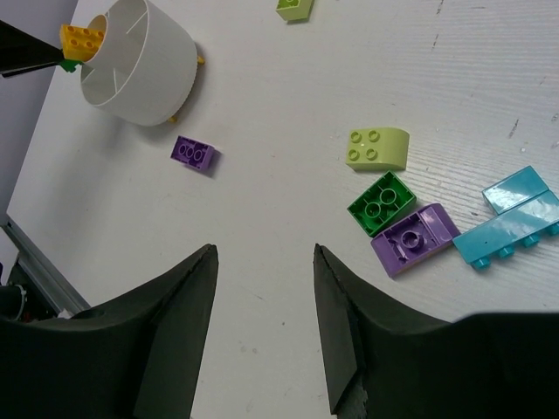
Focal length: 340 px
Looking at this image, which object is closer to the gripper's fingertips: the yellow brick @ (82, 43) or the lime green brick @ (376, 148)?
The lime green brick
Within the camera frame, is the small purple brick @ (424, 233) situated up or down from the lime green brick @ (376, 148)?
Down
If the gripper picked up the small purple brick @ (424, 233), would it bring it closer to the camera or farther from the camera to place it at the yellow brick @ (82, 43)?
Farther
